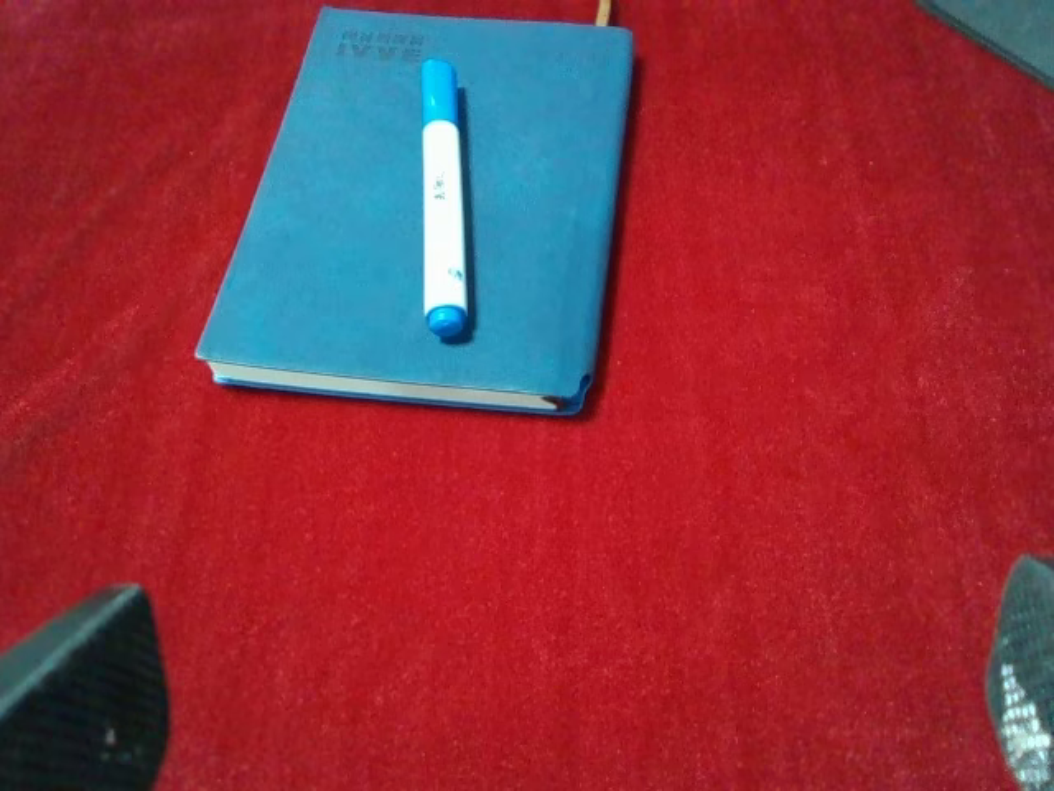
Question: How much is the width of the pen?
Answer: 1.7 cm

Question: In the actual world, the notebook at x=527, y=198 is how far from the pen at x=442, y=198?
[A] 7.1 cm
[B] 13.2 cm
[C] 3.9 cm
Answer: [C]

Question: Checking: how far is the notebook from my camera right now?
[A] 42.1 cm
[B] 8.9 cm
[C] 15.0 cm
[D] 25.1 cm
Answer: [A]

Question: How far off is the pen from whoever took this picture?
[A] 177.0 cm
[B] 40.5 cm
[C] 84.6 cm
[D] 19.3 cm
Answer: [B]

